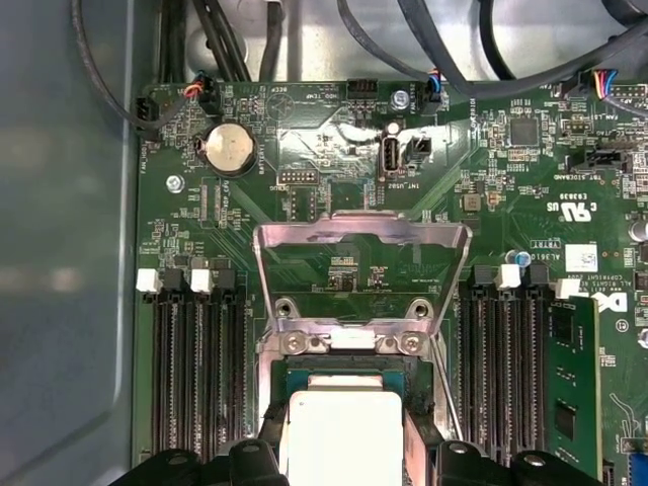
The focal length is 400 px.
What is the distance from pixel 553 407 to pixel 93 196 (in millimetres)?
188

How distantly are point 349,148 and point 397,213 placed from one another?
0.111 feet

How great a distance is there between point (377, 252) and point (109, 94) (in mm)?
115

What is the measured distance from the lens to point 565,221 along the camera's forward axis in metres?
0.165

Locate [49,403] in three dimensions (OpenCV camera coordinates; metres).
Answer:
(-0.083, 0.047, 0.120)

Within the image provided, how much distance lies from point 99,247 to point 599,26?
23.5cm

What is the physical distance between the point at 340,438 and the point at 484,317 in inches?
2.90

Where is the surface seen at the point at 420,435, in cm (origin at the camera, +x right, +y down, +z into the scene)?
(3.0, 5.8, 12.3)

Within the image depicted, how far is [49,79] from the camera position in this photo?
0.119 meters

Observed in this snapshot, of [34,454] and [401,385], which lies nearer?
[34,454]

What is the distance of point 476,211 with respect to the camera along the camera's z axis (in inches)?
6.54

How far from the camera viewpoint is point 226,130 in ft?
0.541

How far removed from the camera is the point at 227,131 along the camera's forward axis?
0.165 meters

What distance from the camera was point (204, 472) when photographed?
3.80 inches

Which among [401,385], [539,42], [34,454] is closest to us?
[34,454]

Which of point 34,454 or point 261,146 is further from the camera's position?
point 261,146

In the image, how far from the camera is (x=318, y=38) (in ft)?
0.609

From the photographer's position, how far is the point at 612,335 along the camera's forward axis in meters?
0.163

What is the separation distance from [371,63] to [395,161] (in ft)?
0.193

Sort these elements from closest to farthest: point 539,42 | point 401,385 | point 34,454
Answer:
1. point 34,454
2. point 401,385
3. point 539,42

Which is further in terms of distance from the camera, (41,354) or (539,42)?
(539,42)

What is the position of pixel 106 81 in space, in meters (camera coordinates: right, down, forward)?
(-0.081, -0.063, 0.150)

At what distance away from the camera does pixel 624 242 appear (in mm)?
164
